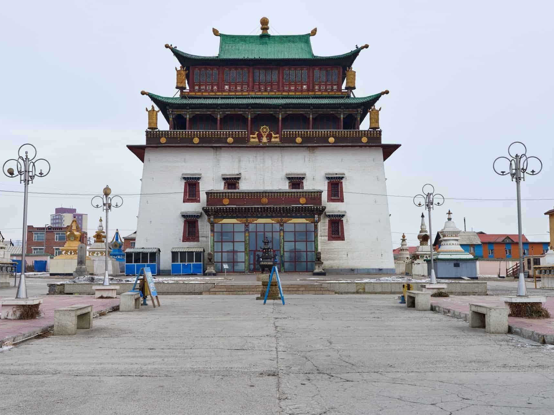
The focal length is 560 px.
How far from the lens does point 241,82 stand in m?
48.4

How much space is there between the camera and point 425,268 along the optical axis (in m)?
44.1

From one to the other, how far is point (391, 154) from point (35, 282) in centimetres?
2987

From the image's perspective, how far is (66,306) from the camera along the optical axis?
16754mm

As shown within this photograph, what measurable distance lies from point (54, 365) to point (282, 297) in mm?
11729

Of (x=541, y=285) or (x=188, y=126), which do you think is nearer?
(x=541, y=285)

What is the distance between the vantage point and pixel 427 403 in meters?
6.16

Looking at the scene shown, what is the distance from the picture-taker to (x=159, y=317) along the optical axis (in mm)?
15010

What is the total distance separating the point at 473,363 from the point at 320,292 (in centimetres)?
1896

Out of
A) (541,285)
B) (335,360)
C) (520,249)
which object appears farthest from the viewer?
(541,285)

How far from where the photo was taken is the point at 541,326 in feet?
38.0

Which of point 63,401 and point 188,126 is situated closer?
point 63,401

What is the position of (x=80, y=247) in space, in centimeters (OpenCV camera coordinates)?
(-1409, 291, 3993)

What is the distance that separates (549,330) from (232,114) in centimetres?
3803

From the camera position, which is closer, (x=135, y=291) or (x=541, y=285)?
(x=135, y=291)

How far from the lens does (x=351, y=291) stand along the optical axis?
90.6 feet

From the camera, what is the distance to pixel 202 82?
1903 inches

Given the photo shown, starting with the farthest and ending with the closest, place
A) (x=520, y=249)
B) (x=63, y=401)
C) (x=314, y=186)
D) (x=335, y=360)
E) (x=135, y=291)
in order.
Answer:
(x=314, y=186), (x=135, y=291), (x=520, y=249), (x=335, y=360), (x=63, y=401)

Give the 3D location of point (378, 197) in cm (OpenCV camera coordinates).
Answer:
(807, -83, 4448)

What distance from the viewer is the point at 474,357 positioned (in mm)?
8897

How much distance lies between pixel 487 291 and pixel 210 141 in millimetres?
25036

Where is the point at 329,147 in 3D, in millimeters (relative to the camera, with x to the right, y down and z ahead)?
(4233, -4851, 44854)

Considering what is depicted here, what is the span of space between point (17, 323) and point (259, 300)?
35.4 ft
